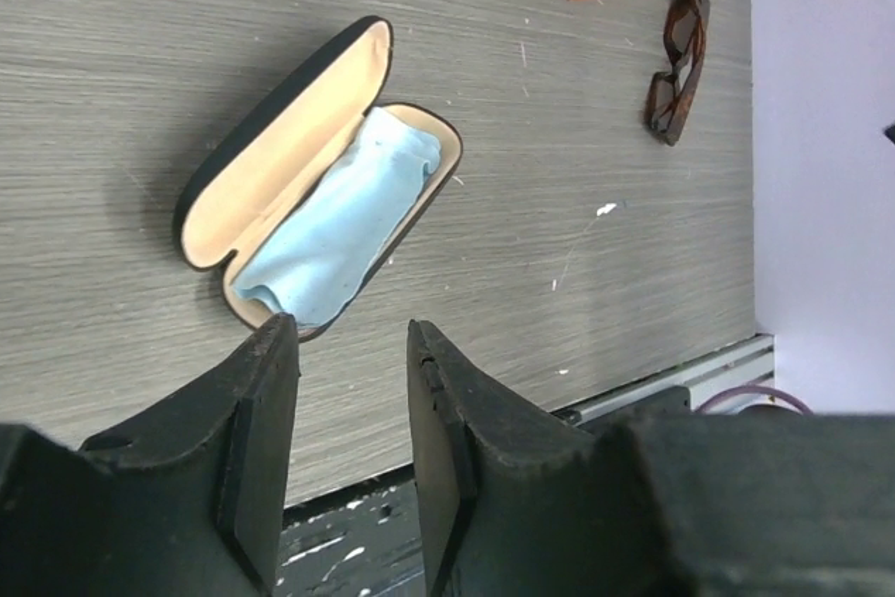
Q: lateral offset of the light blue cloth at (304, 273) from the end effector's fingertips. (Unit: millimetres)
Left 25 mm

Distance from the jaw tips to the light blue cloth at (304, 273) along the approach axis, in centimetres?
10.5 cm

